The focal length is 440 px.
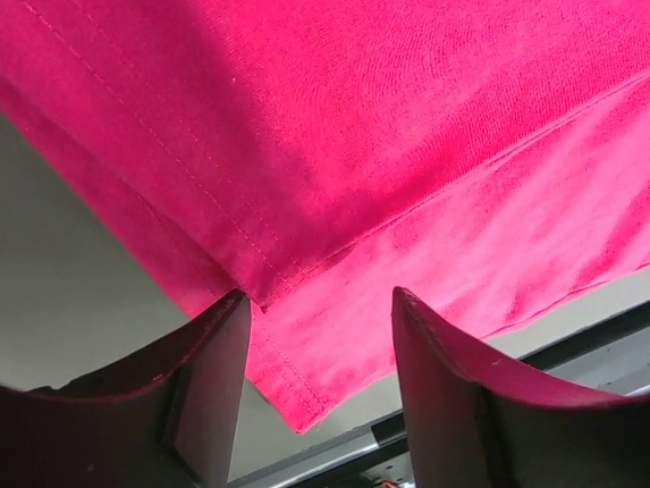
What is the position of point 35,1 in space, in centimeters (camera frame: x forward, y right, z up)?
(8.2, -5.5, 4.6)

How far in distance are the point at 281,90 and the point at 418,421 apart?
8.9cm

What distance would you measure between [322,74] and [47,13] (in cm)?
5.9

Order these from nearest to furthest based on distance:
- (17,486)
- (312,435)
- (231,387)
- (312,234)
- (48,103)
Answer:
(17,486), (48,103), (231,387), (312,234), (312,435)

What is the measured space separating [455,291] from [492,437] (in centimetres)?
14.2

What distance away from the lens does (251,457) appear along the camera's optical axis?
10.40 inches

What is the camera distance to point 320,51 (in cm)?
10.5

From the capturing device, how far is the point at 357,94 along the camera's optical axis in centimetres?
11.6

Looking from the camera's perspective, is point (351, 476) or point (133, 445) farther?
point (351, 476)

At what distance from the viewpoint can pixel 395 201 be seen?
147 millimetres

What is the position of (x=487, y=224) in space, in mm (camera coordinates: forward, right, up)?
(171, 62, 8)

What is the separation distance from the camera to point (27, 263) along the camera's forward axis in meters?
0.123

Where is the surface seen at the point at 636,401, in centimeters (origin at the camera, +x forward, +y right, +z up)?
(3.9, 2.7, -1.4)

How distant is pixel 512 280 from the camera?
0.208 m

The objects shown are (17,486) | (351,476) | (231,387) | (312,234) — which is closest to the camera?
(17,486)

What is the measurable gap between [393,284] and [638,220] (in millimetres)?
120

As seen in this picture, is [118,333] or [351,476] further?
[351,476]

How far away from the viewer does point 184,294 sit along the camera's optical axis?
148 millimetres

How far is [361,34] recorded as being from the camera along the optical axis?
0.105 m

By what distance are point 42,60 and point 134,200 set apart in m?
0.040

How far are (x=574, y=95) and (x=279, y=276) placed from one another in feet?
0.361

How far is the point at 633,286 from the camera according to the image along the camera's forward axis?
25.7cm

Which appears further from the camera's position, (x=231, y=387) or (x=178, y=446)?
(x=231, y=387)
